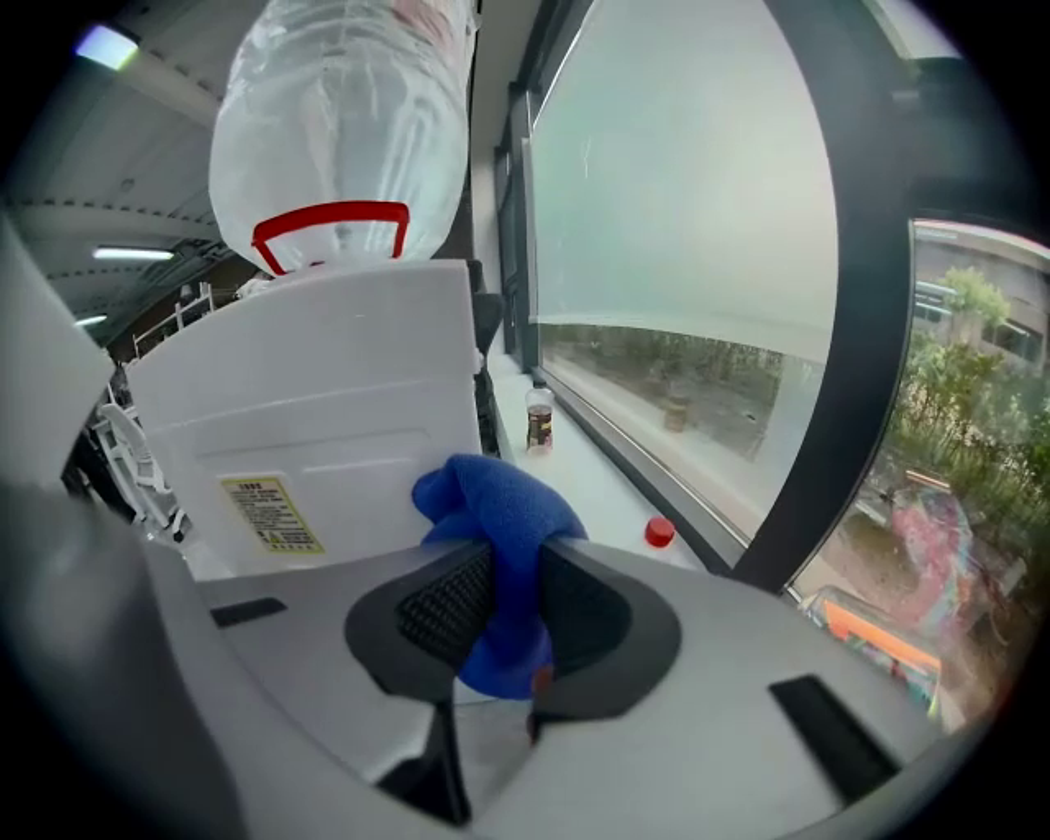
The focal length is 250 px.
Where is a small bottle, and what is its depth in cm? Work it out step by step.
Pixel: (540, 417)
Endpoints: (539, 386), (539, 450)
Apparent span = 450 − 386 = 64 px
Real span ≈ 20.7 cm
Depth = focal length × real span ÷ apparent span = 250 × 20.7 ÷ 64 = 80.9 cm
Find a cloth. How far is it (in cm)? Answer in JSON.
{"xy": [493, 519], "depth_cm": 9.7}
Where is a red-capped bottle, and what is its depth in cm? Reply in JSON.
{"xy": [658, 532], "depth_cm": 23.9}
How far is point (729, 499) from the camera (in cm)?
48.1
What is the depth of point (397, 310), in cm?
9.4
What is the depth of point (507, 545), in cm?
9.3
